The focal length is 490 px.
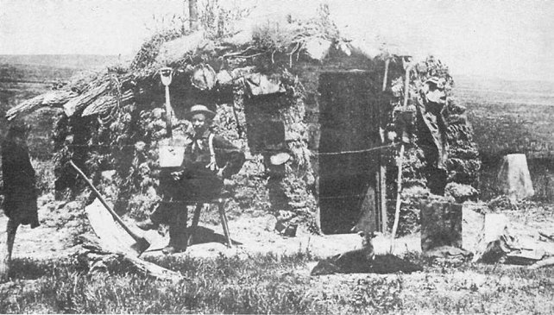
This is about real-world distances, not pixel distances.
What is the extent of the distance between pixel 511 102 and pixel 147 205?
294 inches

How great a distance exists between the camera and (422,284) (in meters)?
6.27

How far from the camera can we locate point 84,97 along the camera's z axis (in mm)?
8188

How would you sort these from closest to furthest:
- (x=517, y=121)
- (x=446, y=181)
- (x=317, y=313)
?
(x=317, y=313) < (x=446, y=181) < (x=517, y=121)

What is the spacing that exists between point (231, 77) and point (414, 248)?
3860 mm

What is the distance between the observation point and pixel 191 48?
7730mm

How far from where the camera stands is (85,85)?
838 centimetres

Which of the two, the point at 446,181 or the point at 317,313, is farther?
the point at 446,181

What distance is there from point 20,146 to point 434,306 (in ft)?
19.9

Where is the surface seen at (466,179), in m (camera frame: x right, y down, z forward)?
(3.12, 0.37, 8.06)

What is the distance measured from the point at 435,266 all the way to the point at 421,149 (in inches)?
76.8

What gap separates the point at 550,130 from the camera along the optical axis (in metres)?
8.98

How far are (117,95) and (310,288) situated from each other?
4425 millimetres

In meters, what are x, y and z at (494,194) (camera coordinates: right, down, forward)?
(3.74, 0.64, 8.41)

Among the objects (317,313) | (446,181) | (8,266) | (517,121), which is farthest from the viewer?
(517,121)

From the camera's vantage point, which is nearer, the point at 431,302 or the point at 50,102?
the point at 431,302

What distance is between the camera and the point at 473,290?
614 centimetres

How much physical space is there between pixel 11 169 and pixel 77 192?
3.88 ft

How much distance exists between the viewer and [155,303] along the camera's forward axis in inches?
219

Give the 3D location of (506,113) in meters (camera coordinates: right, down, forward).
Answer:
(4.71, -0.90, 10.04)

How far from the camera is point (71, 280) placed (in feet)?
19.9

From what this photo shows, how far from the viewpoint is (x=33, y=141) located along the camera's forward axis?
27.0 ft

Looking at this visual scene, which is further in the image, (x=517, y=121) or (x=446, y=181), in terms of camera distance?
(x=517, y=121)
